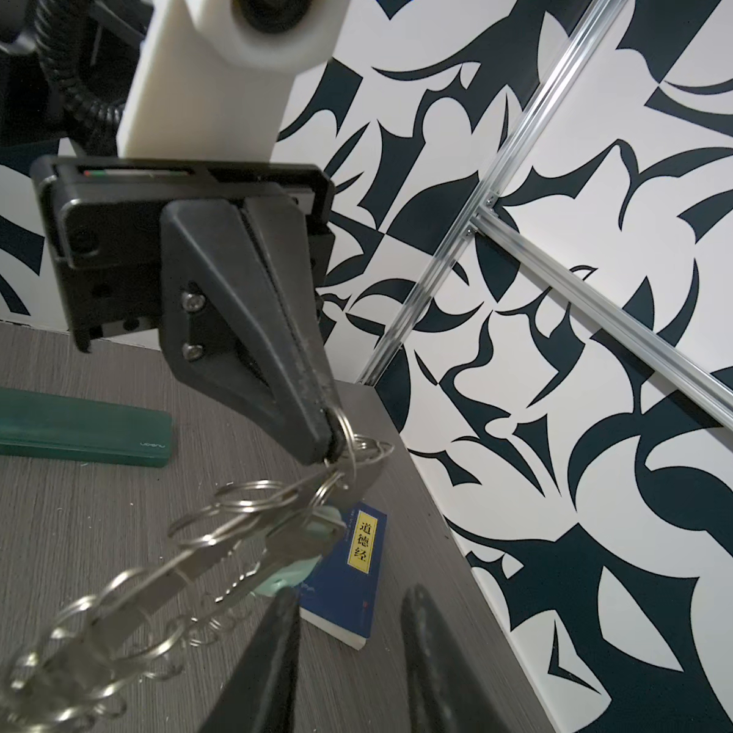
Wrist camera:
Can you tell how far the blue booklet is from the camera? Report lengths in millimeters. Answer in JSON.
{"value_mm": 496}

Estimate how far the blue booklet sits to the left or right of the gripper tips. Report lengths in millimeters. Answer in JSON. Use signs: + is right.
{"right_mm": -16}

